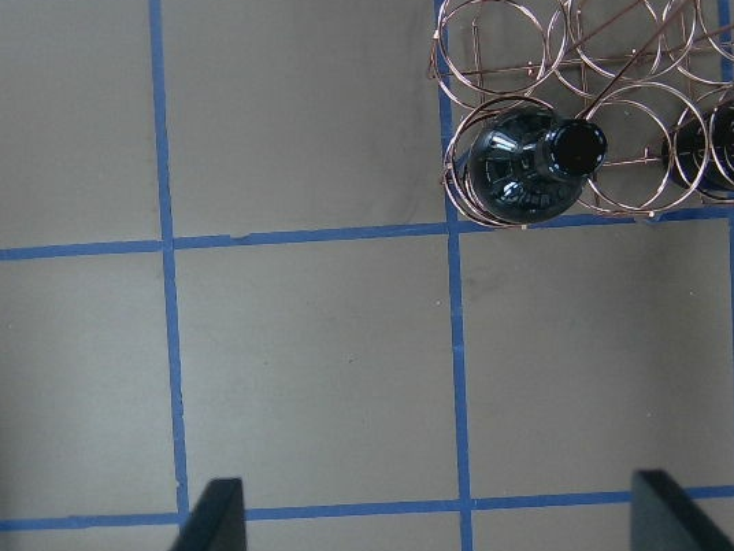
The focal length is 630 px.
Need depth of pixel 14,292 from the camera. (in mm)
562
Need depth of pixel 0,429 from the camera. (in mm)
572
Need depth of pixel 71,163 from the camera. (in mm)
551
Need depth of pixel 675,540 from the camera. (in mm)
122
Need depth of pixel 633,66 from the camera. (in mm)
520
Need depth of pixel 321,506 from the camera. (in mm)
562
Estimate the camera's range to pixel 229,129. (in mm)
542
